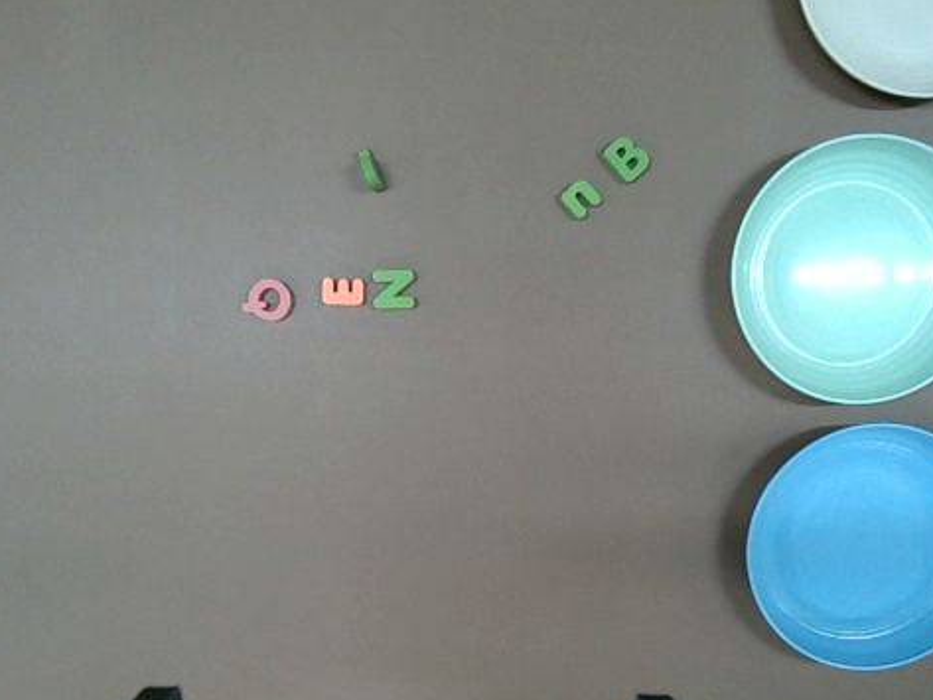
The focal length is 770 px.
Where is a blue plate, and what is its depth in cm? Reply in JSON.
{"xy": [874, 543], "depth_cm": 61.0}
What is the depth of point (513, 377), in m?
0.608
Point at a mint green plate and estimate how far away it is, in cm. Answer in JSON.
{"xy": [866, 255], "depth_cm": 58.5}
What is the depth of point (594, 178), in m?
0.587
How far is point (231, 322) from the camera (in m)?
0.606
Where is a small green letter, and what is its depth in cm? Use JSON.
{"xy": [624, 156], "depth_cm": 58.3}
